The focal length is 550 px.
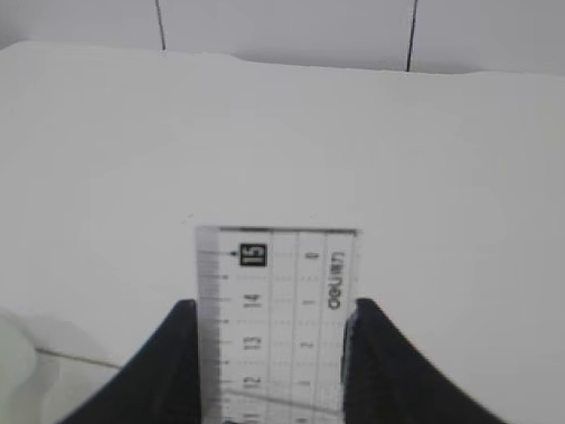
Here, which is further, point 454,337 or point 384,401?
point 454,337

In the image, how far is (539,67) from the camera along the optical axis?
2.632 feet

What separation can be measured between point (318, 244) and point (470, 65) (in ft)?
2.666

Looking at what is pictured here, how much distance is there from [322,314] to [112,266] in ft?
1.388

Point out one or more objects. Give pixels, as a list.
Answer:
- clear ruler (274, 278)

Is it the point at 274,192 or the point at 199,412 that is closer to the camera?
the point at 199,412

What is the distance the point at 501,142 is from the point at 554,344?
0.302 metres

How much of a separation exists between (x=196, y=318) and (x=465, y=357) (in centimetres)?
33.6

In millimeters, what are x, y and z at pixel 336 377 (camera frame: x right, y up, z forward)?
(11, -33, 112)

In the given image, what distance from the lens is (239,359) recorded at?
0.357 feet

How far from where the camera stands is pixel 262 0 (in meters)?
0.857

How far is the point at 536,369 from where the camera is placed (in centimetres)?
38.5

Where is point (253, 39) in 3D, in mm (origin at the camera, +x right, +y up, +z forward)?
(-48, 284, 898)

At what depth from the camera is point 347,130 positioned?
0.683m

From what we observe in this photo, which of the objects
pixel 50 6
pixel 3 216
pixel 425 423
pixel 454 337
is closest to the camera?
pixel 425 423

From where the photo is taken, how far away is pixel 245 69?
33.81 inches

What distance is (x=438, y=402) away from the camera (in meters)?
0.079

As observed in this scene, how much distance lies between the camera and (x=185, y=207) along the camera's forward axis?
22.24 inches
